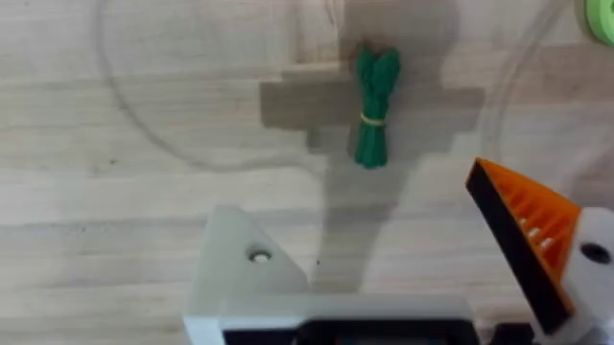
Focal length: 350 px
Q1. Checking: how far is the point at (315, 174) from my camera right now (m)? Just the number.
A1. 0.305

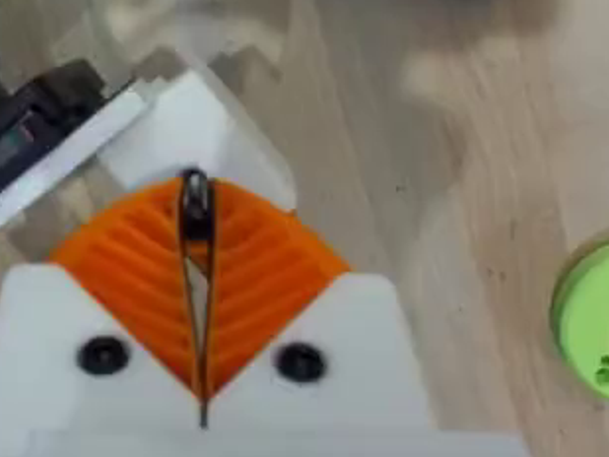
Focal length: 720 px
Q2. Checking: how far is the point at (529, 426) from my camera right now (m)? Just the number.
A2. 0.440

